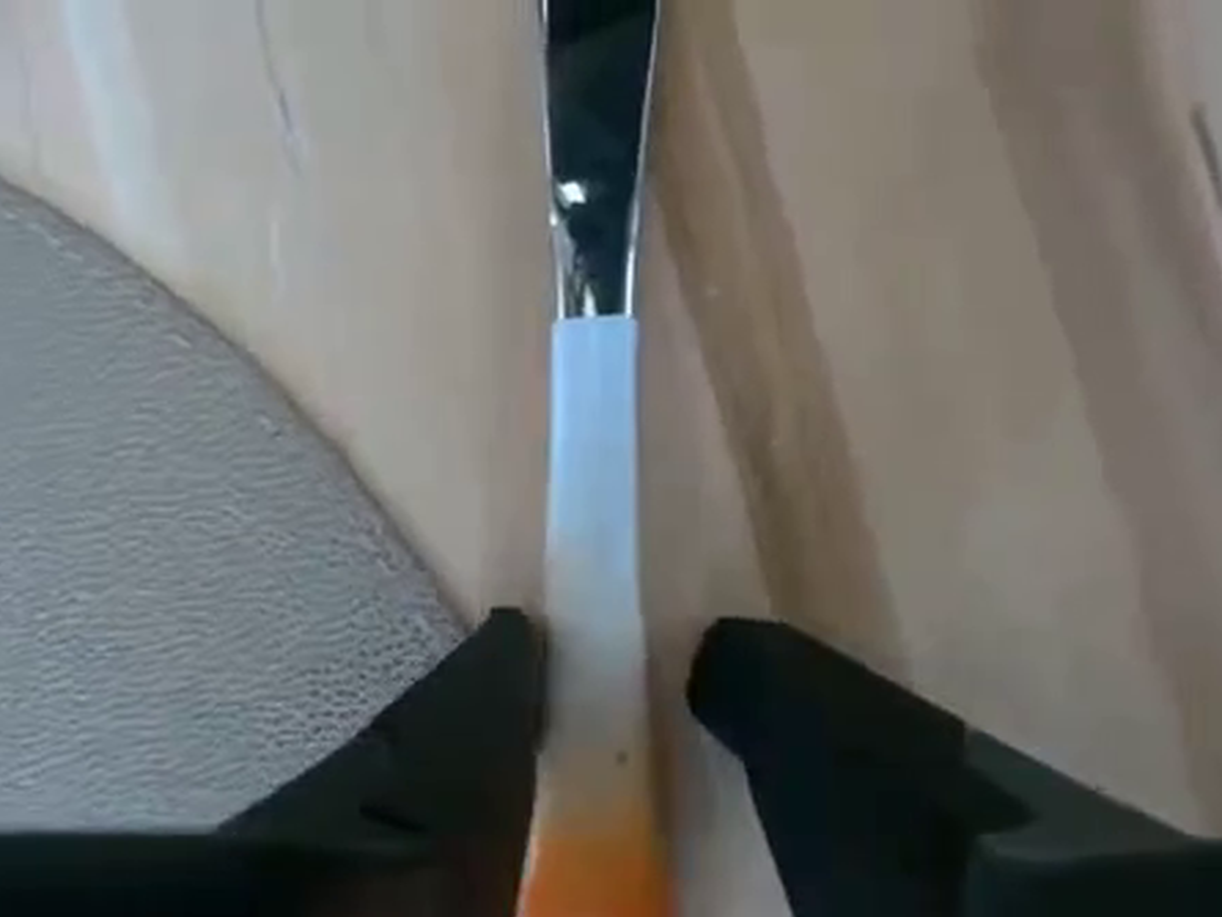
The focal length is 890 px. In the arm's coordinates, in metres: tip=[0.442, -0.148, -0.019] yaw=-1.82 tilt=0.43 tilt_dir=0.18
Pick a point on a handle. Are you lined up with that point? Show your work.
Handle: at (597, 646)
Going straight down, the gripper lands at: (646, 637)
Offset right in the picture ≈ -0.004 m
Offset up in the picture ≈ 0.002 m
Picture right, in the arm's axes = (cos(yaw), sin(yaw)) = (cos(-1.82), sin(-1.82)) = (-0.247, -0.969)
Picture up, in the arm's axes = (-sin(yaw), cos(yaw)) = (0.969, -0.247)
Move = offset right × picture right + offset up × picture up = -0.004 × (-0.247, -0.969) + 0.002 × (0.969, -0.247) = (0.003, 0.003) m
Goal = tip + move = (0.442, -0.148) + (0.003, 0.003) = (0.445, -0.145) m
Length of the move = √(0.003² + 0.003²) = 0.004 m
Lined up (within 0.02 m)? 0.004 < 0.02, so yes
